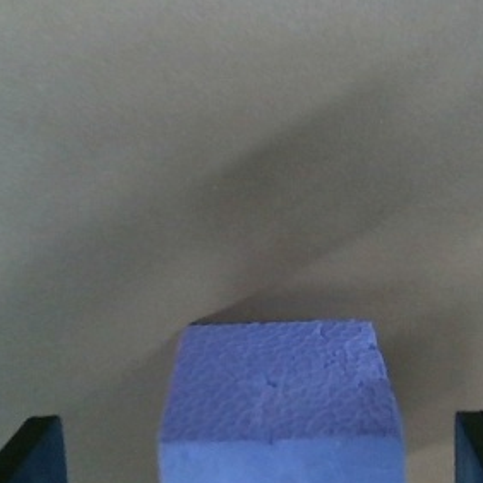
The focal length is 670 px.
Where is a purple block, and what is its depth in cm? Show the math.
Location: (280, 451)
Edges: (160, 454), (403, 454)
Span in the image = 403 - 160 = 243 px
True span: about 5.5 cm
Depth = focal length * true span / span in the image = 670 * 5.5 / 243 = 15.2 cm
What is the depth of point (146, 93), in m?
0.187
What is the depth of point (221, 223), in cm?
20.0
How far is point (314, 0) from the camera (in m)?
0.183
